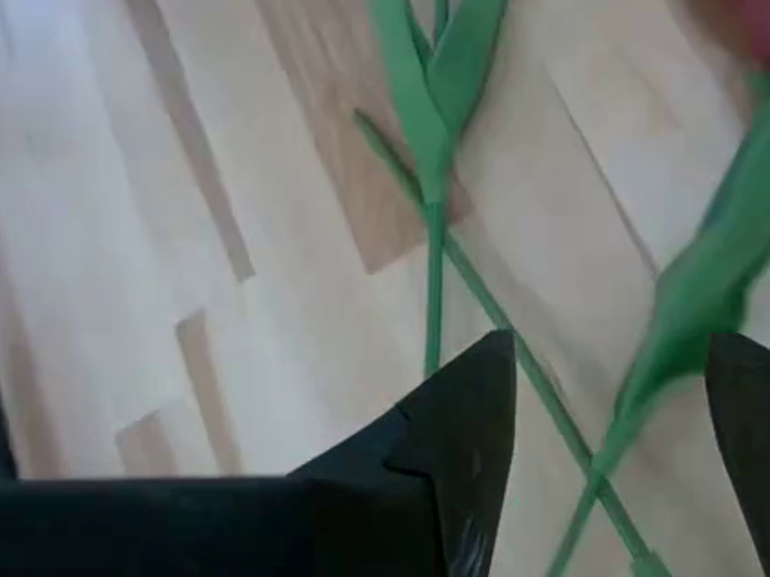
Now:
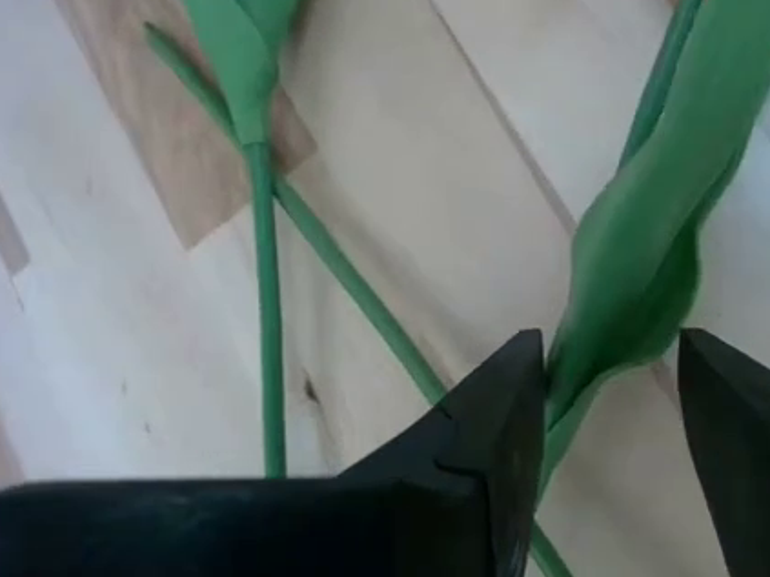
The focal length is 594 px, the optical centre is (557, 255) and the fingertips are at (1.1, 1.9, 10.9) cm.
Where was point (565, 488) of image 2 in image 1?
[641, 471]
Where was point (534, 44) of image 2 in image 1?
[642, 148]
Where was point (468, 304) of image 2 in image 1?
[576, 327]
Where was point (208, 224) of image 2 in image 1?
[386, 258]
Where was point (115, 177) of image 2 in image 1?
[320, 218]
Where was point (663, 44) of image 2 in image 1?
[738, 154]
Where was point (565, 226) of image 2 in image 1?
[651, 272]
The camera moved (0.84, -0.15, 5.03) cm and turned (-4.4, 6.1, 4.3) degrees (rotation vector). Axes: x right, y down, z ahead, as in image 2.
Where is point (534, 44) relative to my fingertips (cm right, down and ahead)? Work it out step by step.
Same point in image 1: (642, 148)
Lens distortion: small
With the camera's turn undone = (642, 148) rotated by (4.4, -6.1, -4.3) degrees = (569, 98)
Disparity in y = 98 − 44 = 54 px
Pixels from centre = 98 − 255 = -157 px
Depth = (focal length × move down − pixels from centre × move ahead) ÷ disparity = (594 × (-0.15) − (-157) × 5.03) ÷ 54 = (-89.1 − (-789.71)) ÷ 54 = 700.61 ÷ 54 = 13.0 cm
Right of the camera = (x − centre x) × depth ÷ focal length = (534 − 557) × 13.0 ÷ 594 = -0.5 cm
Down from the camera = (y − centre y) × depth ÷ focal length = (44 − 255) × 13.0 ÷ 594 = -4.6 cm
Offset = (right, down, depth) − fingertips = (-0.5, -4.6, 13.0) − (1.1, 1.9, 10.9) = (-1.6, -6.5, 2.1) cm
If I closed now, would that point be between the fingertips? no
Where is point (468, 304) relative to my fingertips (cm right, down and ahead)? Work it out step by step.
Same point in image 1: (576, 327)
Lens distortion: small
With the camera's turn undone = (576, 327) rotated by (4.4, -6.1, -4.3) degrees = (516, 282)
Disparity in x = 516 − 468 = 48 px
Pixels from centre = 516 − 557 = -41 px
Depth = (focal length × move right − pixels from centre × move ahead) ÷ disparity = (594 × 0.84 − (-41) × 5.03) ÷ 48 = (498.96 − (-206.23)) ÷ 48 = 705.19 ÷ 48 = 14.7 cm
Right of the camera = (x − centre x) × depth ÷ focal length = (468 − 557) × 14.7 ÷ 594 = -2.2 cm
Down from the camera = (y − centre y) × depth ÷ focal length = (304 − 255) × 14.7 ÷ 594 = 1.2 cm
Offset = (right, down, depth) − fingertips = (-2.2, 1.2, 14.7) − (1.1, 1.9, 10.9) = (-3.3, -0.7, 3.8) cm
If I closed now, would that point be between the fingertips? no
